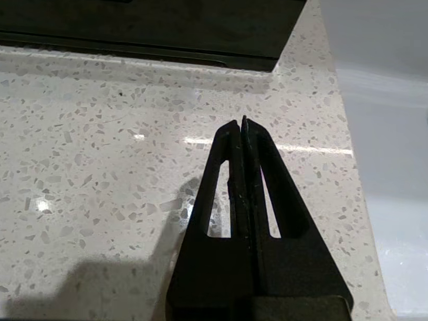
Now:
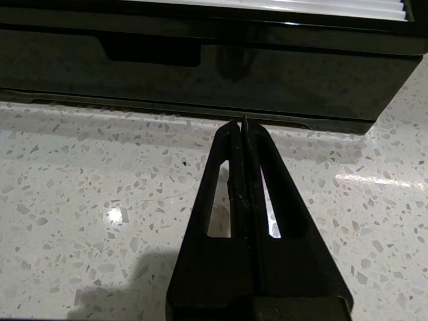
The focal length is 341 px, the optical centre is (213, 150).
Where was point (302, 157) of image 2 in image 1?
[221, 89]
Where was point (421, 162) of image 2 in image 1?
[314, 92]
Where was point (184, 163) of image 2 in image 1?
[120, 93]
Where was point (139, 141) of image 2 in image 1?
[77, 76]
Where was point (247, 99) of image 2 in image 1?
[174, 37]
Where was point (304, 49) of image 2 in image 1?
out of view
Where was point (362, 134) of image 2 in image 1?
[270, 72]
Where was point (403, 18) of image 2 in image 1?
out of view
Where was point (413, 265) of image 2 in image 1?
[307, 166]
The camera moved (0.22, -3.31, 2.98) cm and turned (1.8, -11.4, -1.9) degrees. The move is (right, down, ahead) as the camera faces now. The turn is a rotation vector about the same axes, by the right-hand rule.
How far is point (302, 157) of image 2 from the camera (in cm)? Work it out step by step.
Match in image 1: (221, 89)
Lens distortion: small
Without the rotation = (221, 89) rotated by (-1.8, 11.4, 1.9) degrees = (292, 100)
Shift in y = 100 - 157 = -57 px
Pixels from centre = 100 - 150 = -50 px
Depth = (focal length * move down - pixels from centre * move ahead) / shift = (341 * (-3.31) - (-50) * 2.98) / (-57) = (-1128.71 - (-149)) / (-57) = -979.71 / (-57) = 17.2 cm
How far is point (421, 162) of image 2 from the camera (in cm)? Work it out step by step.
Match in image 1: (314, 92)
Lens distortion: small
Without the rotation = (314, 92) rotated by (-1.8, 11.4, 1.9) degrees = (395, 103)
Shift in y = 103 - 162 = -59 px
Pixels from centre = 103 - 150 = -47 px
Depth = (focal length * move down - pixels from centre * move ahead) / shift = (341 * (-3.31) - (-47) * 2.98) / (-59) = (-1128.71 - (-140.06)) / (-59) = -988.65 / (-59) = 16.8 cm
